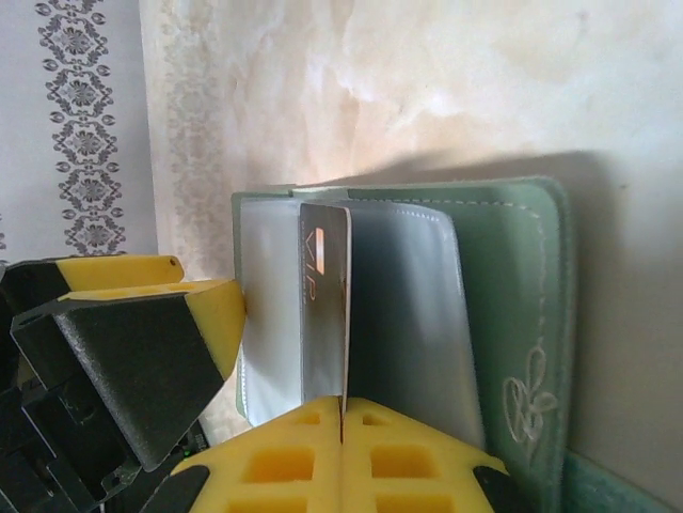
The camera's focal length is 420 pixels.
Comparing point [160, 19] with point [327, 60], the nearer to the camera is point [327, 60].
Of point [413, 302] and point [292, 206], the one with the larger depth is point [292, 206].
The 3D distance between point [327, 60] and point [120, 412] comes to 0.12 m.
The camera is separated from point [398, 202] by 0.09 m.
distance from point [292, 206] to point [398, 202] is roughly 0.05 m
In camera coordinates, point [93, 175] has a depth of 0.54 m.
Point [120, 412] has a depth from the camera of 0.13 m.
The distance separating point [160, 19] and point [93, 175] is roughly 0.26 m.
